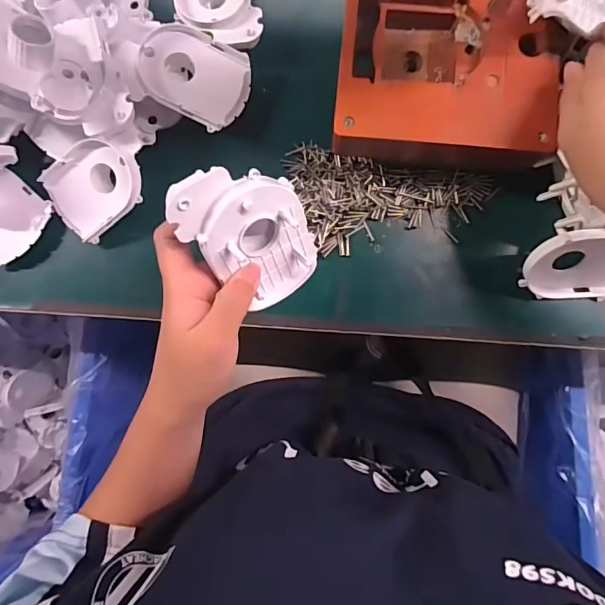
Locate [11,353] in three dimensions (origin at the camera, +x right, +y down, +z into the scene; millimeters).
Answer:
(-444, 73, 694)

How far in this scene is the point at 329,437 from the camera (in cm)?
38.2

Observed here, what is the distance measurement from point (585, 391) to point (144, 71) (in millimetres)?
555

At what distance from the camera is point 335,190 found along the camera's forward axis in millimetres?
364

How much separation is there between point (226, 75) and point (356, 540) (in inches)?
13.15

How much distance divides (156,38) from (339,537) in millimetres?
363

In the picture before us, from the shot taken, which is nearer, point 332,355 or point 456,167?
point 456,167

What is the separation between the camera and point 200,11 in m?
0.34

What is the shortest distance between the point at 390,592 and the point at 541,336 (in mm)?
224

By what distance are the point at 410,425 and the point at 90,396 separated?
0.36 meters

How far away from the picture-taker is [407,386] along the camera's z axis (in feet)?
1.75

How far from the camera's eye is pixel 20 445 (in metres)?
0.75

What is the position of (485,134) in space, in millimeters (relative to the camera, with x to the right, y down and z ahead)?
(127, -118, 300)

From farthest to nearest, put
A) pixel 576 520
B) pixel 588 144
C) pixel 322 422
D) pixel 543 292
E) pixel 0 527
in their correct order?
1. pixel 0 527
2. pixel 576 520
3. pixel 322 422
4. pixel 543 292
5. pixel 588 144

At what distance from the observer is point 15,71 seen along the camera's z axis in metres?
0.29

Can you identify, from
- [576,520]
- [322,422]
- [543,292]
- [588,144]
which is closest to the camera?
[588,144]

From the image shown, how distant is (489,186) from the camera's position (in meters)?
0.36

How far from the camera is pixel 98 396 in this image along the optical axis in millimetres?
544

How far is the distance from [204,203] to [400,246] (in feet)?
0.61

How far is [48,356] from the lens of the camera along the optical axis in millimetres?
753

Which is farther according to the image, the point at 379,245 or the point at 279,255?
the point at 379,245

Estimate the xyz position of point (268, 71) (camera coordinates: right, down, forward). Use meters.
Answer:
(-0.030, -0.206, 0.375)
